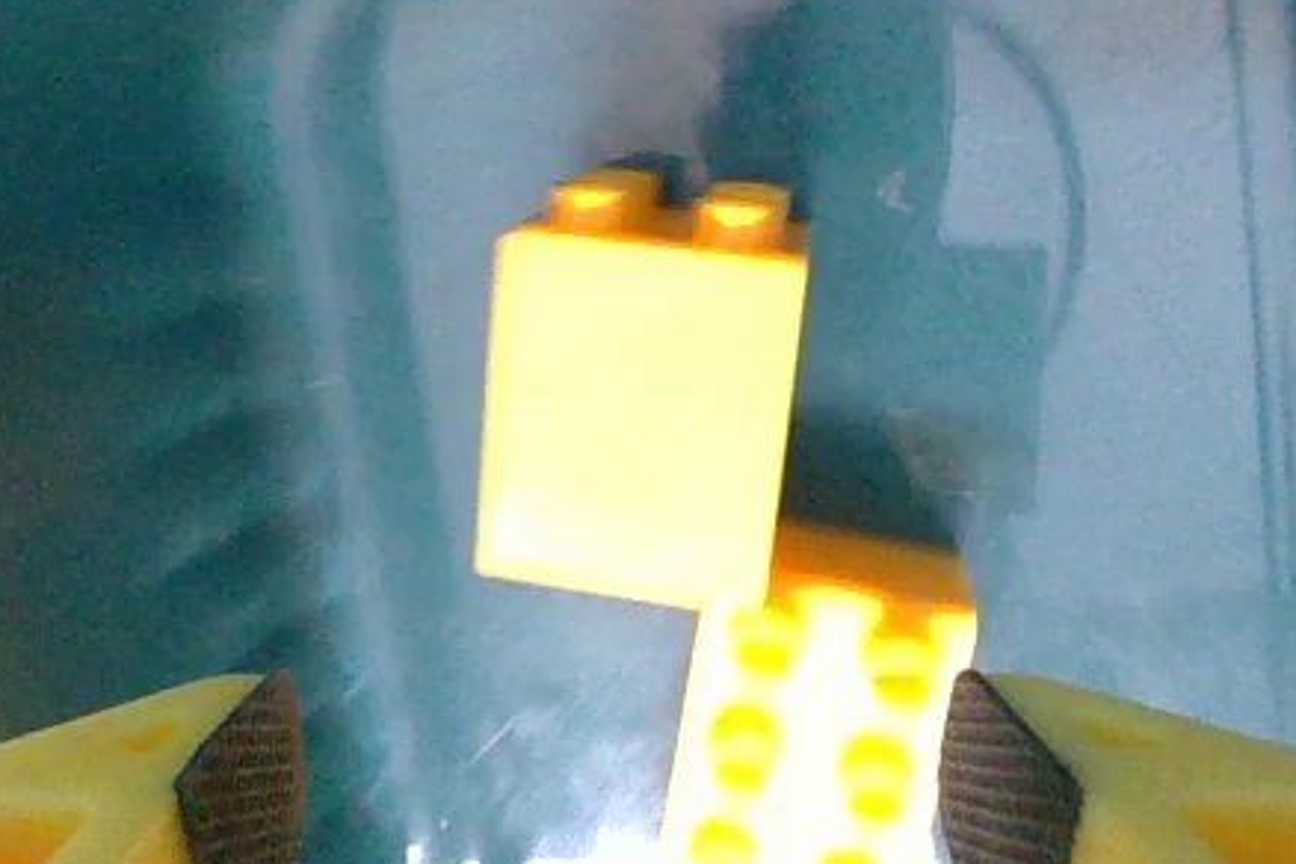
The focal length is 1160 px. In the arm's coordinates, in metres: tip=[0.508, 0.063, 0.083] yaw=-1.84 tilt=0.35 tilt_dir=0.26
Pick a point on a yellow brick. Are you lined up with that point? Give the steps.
Yellow brick: at (646, 326)
Going straight down, the gripper lands at: (674, 569)
Error right in the picture ≈ -0.003 m
Error up in the picture ≈ 0.027 m
Picture right, in the arm's axes = (cos(yaw), sin(yaw)) = (cos(-1.84), sin(-1.84)) = (-0.266, -0.964)
Picture up, in the arm's axes = (-sin(yaw), cos(yaw)) = (0.964, -0.266)
Move = error right × picture right + error up × picture up = -0.003 × (-0.266, -0.964) + 0.027 × (0.964, -0.266) = (0.027, -0.004) m
Target = tip + move = (0.508, 0.063) + (0.027, -0.004) = (0.535, 0.059) m
Distance to move = √(0.027² + (-0.004)²) = 0.027 m
Lined up (within 0.02 m)? 0.027 ≥ 0.02, so no
